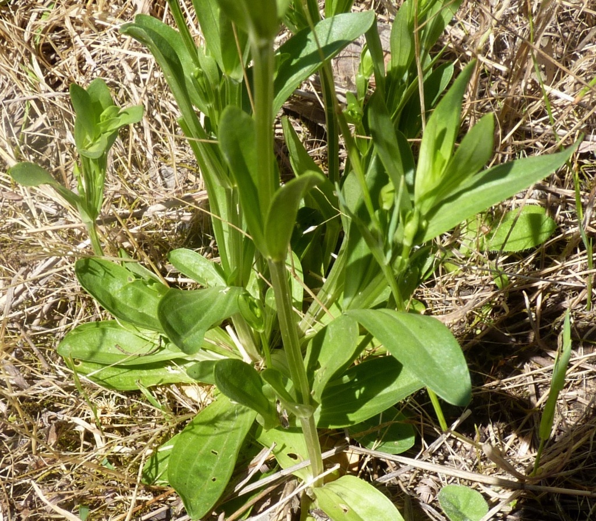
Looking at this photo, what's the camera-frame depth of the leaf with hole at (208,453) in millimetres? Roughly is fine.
300 millimeters from the camera.

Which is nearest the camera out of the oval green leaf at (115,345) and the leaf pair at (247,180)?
The leaf pair, it seems.

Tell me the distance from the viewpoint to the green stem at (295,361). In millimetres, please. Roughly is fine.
The camera is 249 millimeters from the green stem at (295,361).

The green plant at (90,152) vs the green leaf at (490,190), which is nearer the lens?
The closer one is the green leaf.

